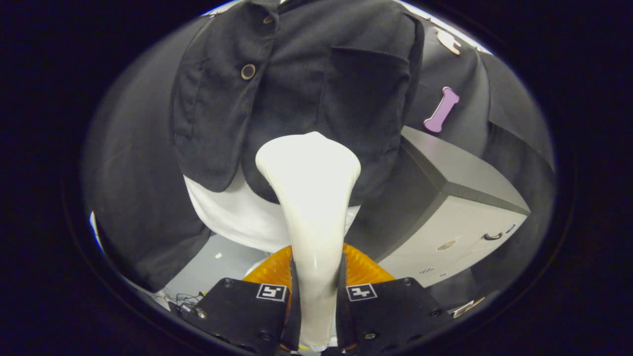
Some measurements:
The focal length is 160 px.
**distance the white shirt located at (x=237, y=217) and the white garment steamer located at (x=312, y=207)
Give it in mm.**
200

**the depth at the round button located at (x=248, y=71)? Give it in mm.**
126

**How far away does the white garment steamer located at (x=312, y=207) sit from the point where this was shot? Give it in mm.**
119

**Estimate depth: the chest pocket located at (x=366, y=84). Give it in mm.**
135

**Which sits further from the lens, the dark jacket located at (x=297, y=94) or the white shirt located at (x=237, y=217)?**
white shirt

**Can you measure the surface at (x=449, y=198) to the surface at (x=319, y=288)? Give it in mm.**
160

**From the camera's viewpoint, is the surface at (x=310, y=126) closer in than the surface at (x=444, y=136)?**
yes

